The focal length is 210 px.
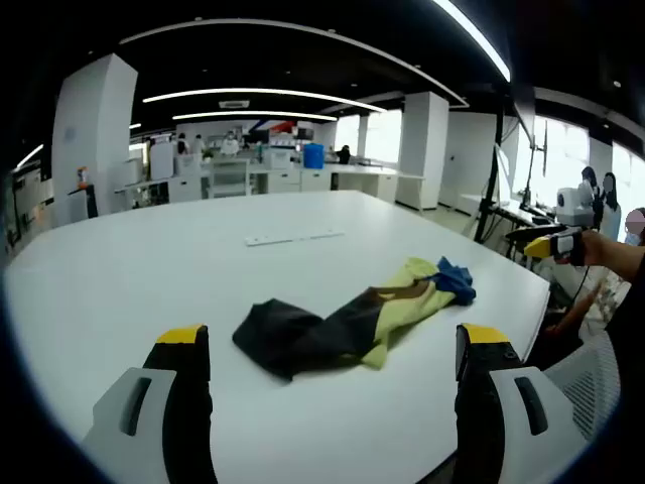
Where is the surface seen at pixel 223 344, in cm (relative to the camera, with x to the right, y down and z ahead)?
(-15.2, 14.8, 24.5)

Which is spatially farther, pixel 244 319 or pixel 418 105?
pixel 418 105

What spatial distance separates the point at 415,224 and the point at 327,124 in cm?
629.1

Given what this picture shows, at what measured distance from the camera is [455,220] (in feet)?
12.554

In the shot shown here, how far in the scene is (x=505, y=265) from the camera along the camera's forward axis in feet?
1.655

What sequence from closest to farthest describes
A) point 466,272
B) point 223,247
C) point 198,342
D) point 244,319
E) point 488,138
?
point 198,342 → point 244,319 → point 466,272 → point 223,247 → point 488,138

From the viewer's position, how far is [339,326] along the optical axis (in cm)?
27.1

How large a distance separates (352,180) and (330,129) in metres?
3.506

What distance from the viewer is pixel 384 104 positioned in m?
4.688

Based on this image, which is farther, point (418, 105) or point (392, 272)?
point (418, 105)

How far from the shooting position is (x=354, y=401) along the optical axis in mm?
187

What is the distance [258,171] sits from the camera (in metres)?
2.200

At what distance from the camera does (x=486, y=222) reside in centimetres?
84.0

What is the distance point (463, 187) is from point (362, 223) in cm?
462.8

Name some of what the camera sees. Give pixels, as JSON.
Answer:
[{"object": "table", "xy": [121, 272]}]

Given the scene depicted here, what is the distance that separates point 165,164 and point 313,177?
1799 millimetres

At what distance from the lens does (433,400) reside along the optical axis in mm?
178

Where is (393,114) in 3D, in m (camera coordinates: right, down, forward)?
(1.579, -3.189, 4.687)
